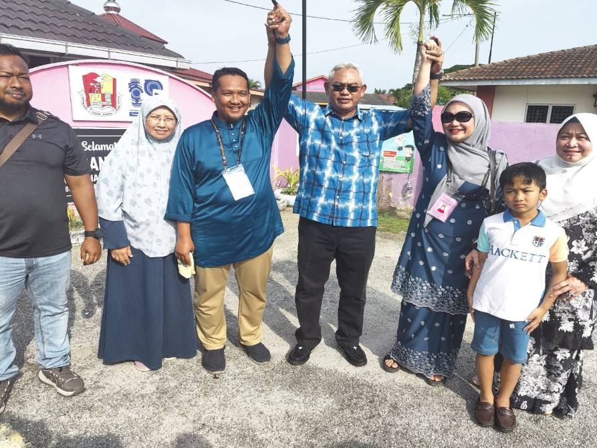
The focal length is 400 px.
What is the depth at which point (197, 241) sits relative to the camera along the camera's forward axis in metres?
2.38

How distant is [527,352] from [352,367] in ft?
3.48

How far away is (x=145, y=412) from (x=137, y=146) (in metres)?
1.47

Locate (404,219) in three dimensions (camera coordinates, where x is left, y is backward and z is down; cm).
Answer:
(-177, -670, -7)

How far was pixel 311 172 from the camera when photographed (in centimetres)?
247

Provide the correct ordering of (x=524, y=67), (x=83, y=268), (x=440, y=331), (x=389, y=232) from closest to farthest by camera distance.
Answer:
(x=440, y=331)
(x=83, y=268)
(x=389, y=232)
(x=524, y=67)

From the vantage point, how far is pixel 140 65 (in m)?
5.17

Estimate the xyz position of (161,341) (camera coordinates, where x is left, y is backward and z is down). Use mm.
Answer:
(856, -2548, 733)

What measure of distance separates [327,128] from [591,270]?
1.57m

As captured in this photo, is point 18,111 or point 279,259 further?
point 279,259

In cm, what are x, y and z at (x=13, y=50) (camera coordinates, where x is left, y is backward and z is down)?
(136, -196, -83)

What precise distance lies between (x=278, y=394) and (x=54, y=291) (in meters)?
1.39

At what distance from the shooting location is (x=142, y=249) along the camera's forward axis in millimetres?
2367

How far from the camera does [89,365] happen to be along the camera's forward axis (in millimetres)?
2651

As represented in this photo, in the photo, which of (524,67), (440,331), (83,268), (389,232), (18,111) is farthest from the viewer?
(524,67)

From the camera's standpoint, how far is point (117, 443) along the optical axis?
2014 mm

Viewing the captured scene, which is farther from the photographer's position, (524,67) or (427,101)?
(524,67)

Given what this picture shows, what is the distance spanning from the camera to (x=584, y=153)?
1.89 m

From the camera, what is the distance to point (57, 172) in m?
2.11

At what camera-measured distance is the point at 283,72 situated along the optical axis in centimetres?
222

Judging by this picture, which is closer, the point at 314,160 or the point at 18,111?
the point at 18,111

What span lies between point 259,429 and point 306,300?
2.72 feet

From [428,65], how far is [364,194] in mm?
787
